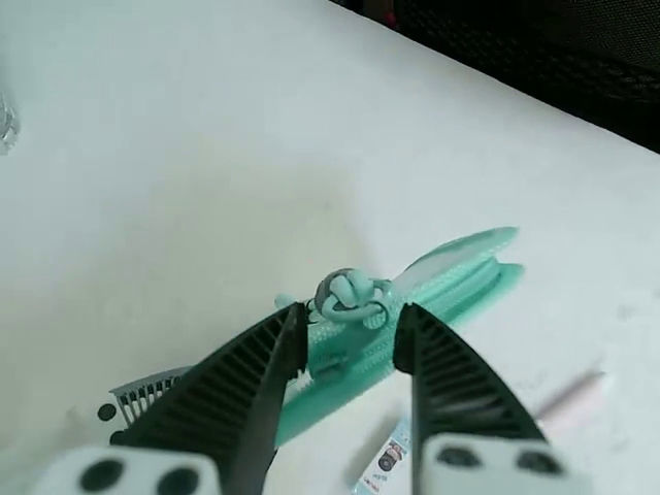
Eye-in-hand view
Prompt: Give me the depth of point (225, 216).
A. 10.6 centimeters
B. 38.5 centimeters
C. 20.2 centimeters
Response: B.

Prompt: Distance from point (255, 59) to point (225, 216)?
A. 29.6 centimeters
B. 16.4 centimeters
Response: B.

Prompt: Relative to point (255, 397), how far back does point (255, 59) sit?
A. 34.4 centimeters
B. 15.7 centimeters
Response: A.

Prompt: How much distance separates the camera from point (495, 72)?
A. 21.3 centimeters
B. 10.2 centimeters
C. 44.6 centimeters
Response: C.

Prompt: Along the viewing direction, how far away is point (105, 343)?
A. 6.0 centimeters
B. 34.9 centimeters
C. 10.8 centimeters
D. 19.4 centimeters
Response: B.

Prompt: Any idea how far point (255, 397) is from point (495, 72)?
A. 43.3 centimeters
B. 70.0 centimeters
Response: A.

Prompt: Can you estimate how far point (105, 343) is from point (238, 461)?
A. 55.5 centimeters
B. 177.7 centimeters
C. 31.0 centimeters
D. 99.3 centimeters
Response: C.

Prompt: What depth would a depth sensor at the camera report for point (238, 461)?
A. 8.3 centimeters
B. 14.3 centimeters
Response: A.

